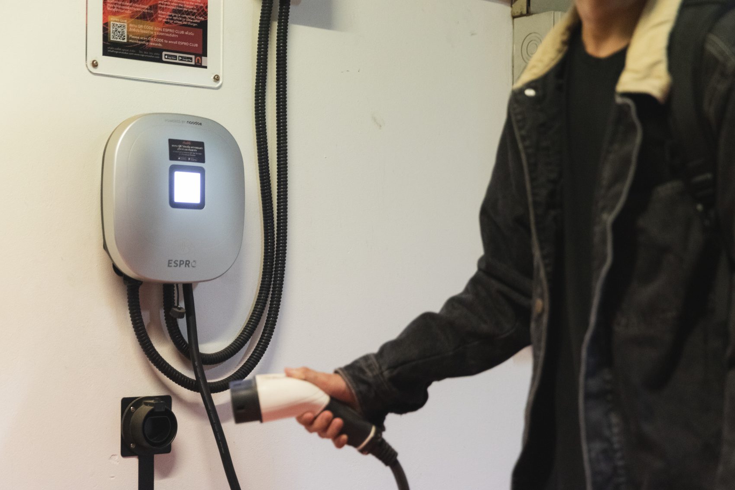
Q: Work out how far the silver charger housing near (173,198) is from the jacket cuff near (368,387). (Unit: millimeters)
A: about 647 mm
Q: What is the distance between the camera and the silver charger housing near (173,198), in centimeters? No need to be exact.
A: about 217 cm
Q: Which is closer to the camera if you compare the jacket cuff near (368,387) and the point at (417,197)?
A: the jacket cuff near (368,387)
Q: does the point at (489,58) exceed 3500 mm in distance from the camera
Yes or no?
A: no
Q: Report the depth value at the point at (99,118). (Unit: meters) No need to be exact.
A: about 2.24 m
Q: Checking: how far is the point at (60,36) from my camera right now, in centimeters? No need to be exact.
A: about 221 cm
